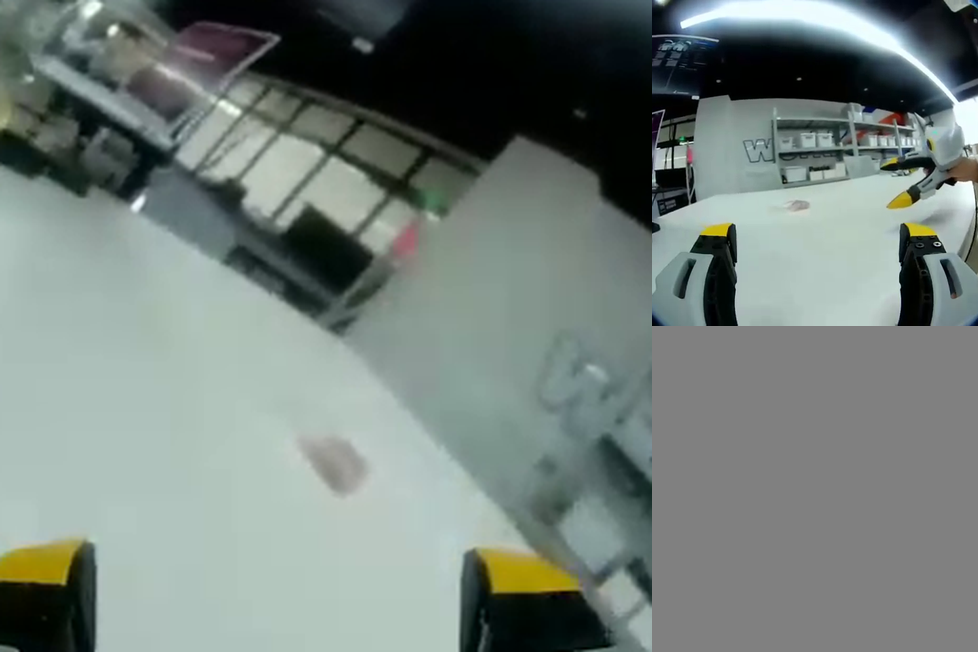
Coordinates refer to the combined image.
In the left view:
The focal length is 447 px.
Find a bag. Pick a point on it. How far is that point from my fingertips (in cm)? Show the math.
Where the fingertips would meet: pixel (303, 527), depth ~ 12.8 cm
Bag: pixel (335, 459), depth ~ 47.1 cm
Ahead = object depth - fingertip depth = 47.1 - 12.8 = 34.3 cm
Right of the fingertips ~ 6.4 cm
Down from the fingertips ~ 6.8 cm
Total distance = sqrt(ahead**2 + right**2 + down**2) = sqrt(34.3**2 + 6.4**2 + 6.8**2) = 35.5 cm
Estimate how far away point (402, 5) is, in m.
0.50
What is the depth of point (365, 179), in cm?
380.6
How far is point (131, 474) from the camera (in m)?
0.23
